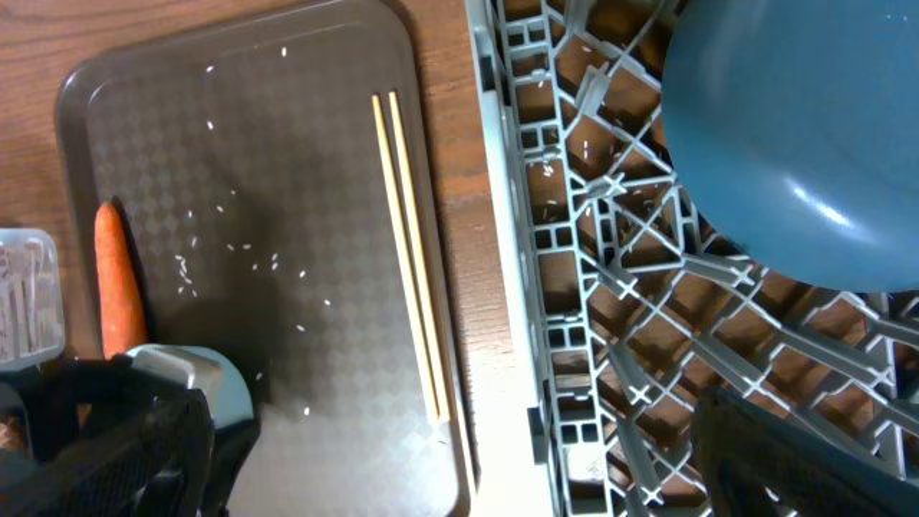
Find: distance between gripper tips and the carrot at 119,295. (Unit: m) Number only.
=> 0.379
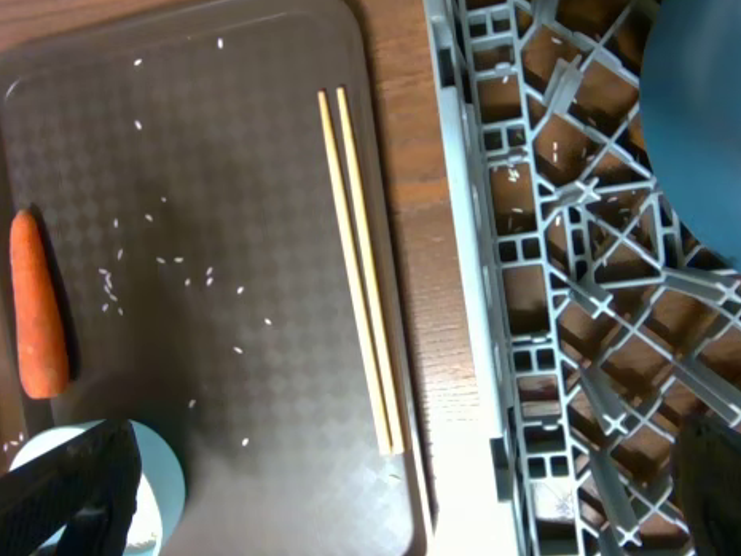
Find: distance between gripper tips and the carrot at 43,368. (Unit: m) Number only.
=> 0.375
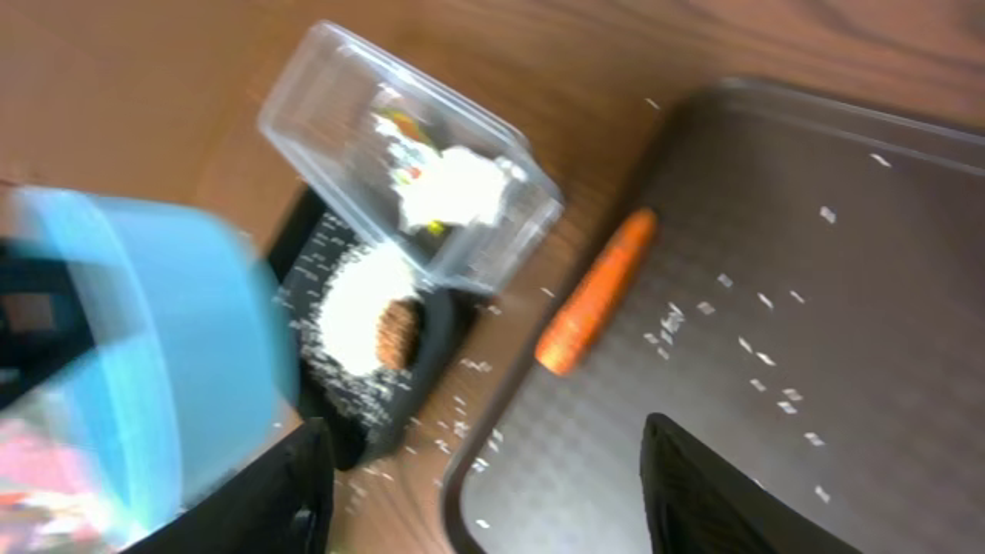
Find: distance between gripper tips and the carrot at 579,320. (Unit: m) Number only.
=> 0.270
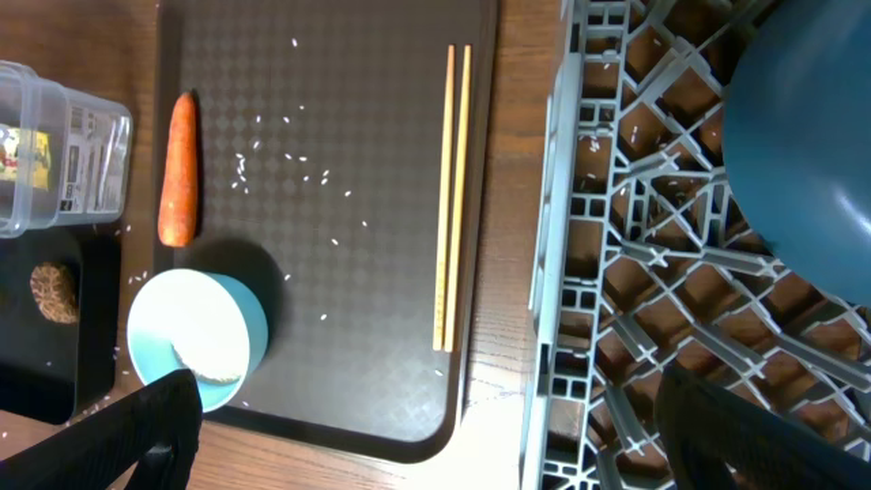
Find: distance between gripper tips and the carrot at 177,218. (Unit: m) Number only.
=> 0.367
